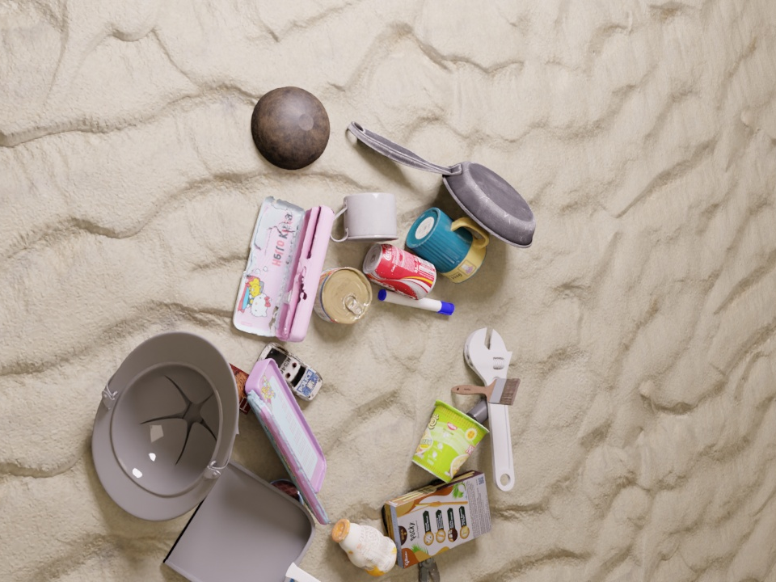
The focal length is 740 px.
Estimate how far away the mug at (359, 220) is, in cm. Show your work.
Edges: (334, 217), (396, 217)
Actual size ≈ 9.4 cm
Size in the image = 396 - 334 = 62 px
Distance from the camera = focal length * actual size / size in the image = 740 * 9.4 / 62 = 112.2 cm
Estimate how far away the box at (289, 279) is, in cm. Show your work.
Edges: (295, 205), (262, 337)
Actual size ≈ 19.4 cm
Size in the image = sqrt((295 - 262)^2 + (337 - 205)^2) = 136 px
Distance from the camera = focal length * actual size / size in the image = 740 * 19.4 / 136 = 105.6 cm
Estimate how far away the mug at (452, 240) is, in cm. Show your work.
Edges: (417, 218), (480, 267)
Actual size ≈ 12.8 cm
Size in the image = sqrt((480 - 417)^2 + (267 - 218)^2) = 80 px
Distance from the camera = focal length * actual size / size in the image = 740 * 12.8 / 80 = 118.4 cm
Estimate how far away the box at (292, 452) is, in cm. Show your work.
Edges: (248, 376), (328, 523)
Actual size ≈ 23.2 cm
Size in the image = sqrt((328 - 248)^2 + (523 - 376)^2) = 167 px
Distance from the camera = focal length * actual size / size in the image = 740 * 23.2 / 167 = 102.8 cm
